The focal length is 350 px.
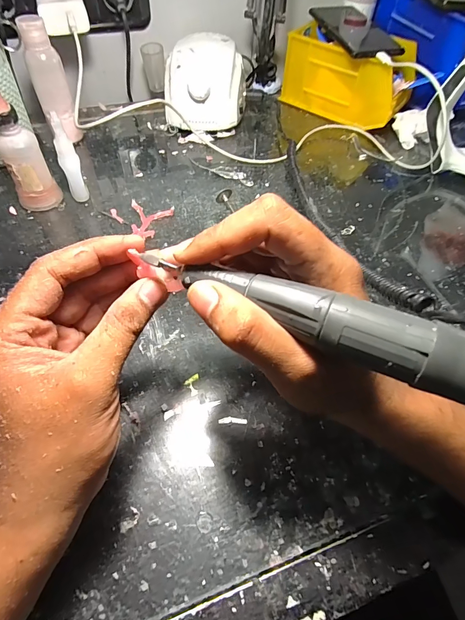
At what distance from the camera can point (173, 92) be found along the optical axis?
0.455 metres

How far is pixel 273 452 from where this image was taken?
0.246 m

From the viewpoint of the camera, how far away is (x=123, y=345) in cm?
17.3

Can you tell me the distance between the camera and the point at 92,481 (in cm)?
16.7

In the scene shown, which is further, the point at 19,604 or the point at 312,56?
the point at 312,56

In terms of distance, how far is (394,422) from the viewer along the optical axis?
18.7 cm

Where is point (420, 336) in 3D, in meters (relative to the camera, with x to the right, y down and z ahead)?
(0.071, 0.010, 0.132)

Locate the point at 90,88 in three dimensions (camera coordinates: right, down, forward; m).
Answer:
(-0.209, -0.324, 0.519)

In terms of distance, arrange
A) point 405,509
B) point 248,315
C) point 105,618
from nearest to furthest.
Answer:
1. point 248,315
2. point 105,618
3. point 405,509

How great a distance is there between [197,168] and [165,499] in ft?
1.204

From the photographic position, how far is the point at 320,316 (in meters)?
0.143

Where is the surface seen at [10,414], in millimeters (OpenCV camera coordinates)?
(-97, 46, 152)

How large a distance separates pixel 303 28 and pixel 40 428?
0.604 metres

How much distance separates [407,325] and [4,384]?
170mm

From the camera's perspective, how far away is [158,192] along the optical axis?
411 mm

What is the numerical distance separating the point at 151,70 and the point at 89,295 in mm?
440

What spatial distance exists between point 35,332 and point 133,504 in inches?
5.09

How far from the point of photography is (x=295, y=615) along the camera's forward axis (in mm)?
196

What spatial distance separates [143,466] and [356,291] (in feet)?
0.594

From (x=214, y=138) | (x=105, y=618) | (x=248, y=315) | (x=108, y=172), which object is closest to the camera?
(x=248, y=315)

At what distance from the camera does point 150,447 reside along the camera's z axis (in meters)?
0.244

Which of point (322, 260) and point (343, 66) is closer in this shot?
point (322, 260)

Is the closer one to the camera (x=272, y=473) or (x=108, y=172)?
(x=272, y=473)
